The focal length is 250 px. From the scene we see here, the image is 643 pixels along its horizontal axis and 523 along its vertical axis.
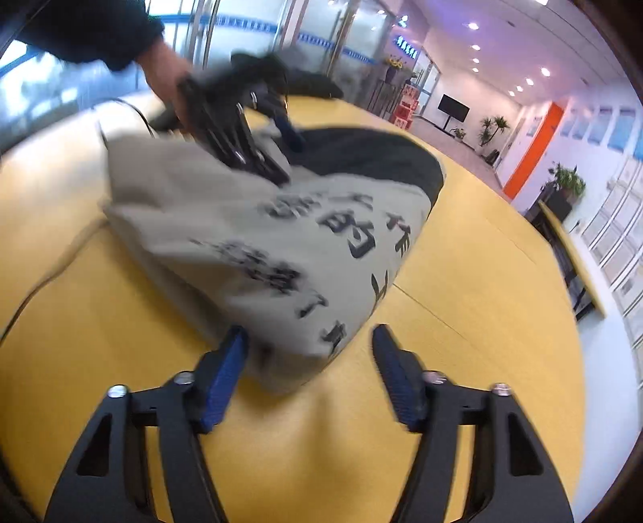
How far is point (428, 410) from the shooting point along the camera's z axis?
2.64 inches

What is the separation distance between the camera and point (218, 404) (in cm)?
7.2

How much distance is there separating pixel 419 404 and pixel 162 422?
0.270ft

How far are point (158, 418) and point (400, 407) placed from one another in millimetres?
83

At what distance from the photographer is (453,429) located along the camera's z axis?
54mm

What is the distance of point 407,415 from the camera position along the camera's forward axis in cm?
7.1

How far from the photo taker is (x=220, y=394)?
2.99 inches

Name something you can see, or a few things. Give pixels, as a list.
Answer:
- garment (249, 241)
- black cable (44, 281)

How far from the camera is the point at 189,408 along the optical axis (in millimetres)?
62

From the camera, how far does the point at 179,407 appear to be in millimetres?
60

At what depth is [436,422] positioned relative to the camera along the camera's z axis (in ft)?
0.193

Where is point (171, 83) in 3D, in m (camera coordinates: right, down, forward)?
(-0.161, -0.214, 0.187)

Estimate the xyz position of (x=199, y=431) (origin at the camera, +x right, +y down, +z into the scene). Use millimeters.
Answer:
(-35, 50, 59)
